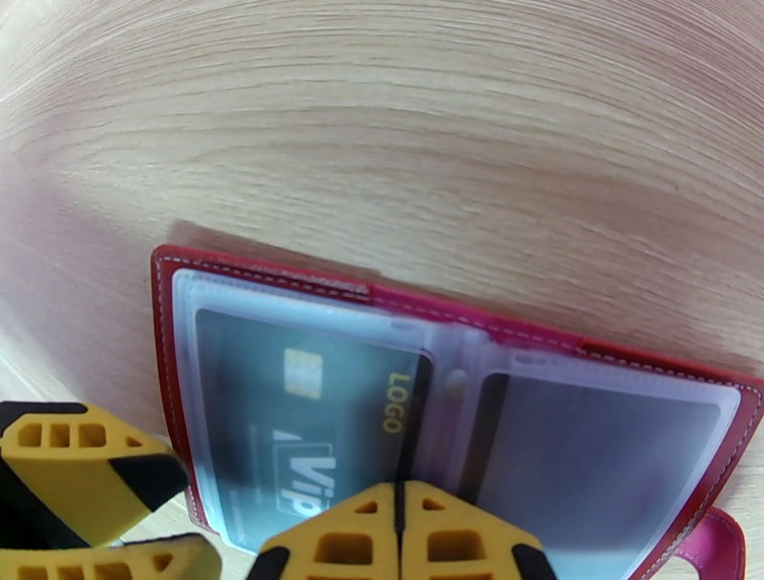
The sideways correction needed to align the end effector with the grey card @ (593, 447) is 3.9 centimeters right.
